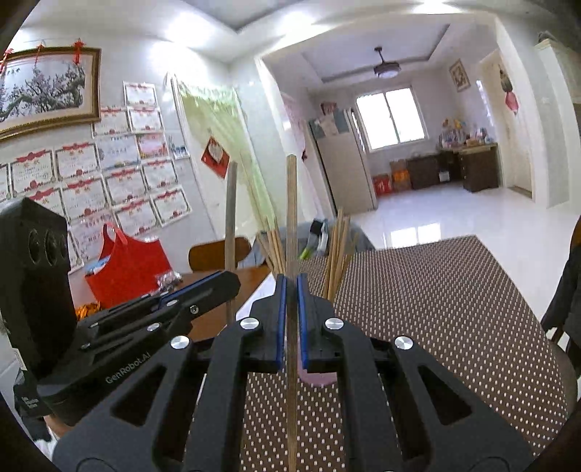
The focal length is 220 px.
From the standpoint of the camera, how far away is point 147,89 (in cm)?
109.7

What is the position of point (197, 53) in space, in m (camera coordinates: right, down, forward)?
(-0.939, -1.691, 1.590)

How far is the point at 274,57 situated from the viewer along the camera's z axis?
2035mm

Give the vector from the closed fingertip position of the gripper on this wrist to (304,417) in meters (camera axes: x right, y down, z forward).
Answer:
(0.015, 0.219, 0.085)

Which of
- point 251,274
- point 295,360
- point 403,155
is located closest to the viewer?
point 295,360

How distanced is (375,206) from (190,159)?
117.08 inches

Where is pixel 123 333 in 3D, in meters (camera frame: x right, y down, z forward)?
(-0.081, 0.052, 0.075)

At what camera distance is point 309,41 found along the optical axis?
1.842 metres

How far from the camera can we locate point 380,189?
4.315m

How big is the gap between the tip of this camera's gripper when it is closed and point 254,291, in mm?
521

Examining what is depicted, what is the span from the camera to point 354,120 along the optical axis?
3288mm

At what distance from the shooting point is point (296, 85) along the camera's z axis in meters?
3.405

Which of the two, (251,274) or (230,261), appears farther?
(251,274)

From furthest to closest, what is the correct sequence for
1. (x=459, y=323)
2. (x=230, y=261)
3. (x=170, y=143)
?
(x=170, y=143), (x=459, y=323), (x=230, y=261)

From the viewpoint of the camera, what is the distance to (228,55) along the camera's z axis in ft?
6.205

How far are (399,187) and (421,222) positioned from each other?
1.952m

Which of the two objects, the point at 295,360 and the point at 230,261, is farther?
the point at 230,261

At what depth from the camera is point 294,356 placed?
0.110 meters

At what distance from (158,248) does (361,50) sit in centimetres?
383.5

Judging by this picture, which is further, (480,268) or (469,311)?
(480,268)

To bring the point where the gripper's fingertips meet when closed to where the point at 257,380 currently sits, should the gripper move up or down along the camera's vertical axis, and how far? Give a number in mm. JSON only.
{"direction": "down", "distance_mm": 220}

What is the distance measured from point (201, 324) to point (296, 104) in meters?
3.329

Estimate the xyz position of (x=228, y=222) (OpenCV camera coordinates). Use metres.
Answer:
(-0.046, -0.001, 0.159)

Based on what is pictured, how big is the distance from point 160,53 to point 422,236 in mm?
3062

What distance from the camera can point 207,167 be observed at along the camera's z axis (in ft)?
5.769

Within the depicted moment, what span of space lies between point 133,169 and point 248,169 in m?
1.363

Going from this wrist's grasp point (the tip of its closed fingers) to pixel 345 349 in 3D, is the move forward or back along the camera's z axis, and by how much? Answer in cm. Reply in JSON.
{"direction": "back", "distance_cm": 6.5}
